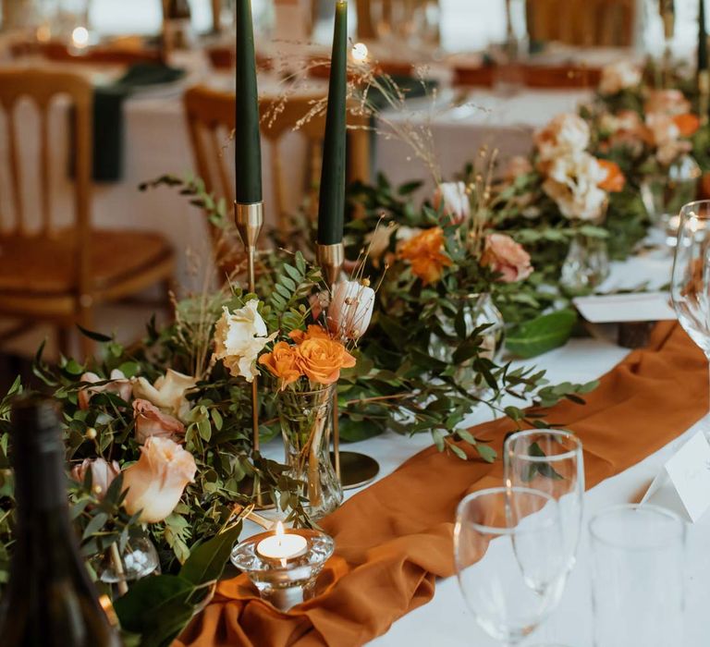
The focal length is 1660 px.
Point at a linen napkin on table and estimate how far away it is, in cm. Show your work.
Location: (115, 115)
Endpoints: (93, 178), (146, 63)
Size in pixels = √((146 − 93)² + (178 − 63)²) = 127 px
Actual size ≈ 26.1 cm
Depth = focal length × actual size ÷ size in pixels = 1660 × 26.1 ÷ 127 = 341.1 cm
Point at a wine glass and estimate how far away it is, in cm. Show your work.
Location: (551, 475)
Endpoints: (527, 431), (573, 566)
Size in pixels = √((573 − 527)² + (566 − 431)²) = 143 px
Actual size ≈ 10.5 cm
Depth = focal length × actual size ÷ size in pixels = 1660 × 10.5 ÷ 143 = 121.9 cm
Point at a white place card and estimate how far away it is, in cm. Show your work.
Location: (626, 308)
Endpoints: (577, 308), (671, 307)
Size in pixels = √((671 − 577)² + (308 − 307)²) = 94 px
Actual size ≈ 11.1 cm
Depth = focal length × actual size ÷ size in pixels = 1660 × 11.1 ÷ 94 = 196.0 cm
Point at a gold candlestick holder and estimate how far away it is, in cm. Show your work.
Location: (250, 238)
Endpoints: (248, 204), (259, 504)
Size in pixels = √((259 − 248)² + (504 − 204)²) = 300 px
Actual size ≈ 26.6 cm
Depth = focal length × actual size ÷ size in pixels = 1660 × 26.6 ÷ 300 = 147.2 cm
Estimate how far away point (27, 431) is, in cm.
104.5
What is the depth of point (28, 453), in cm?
105.3
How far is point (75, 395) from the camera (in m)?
1.492
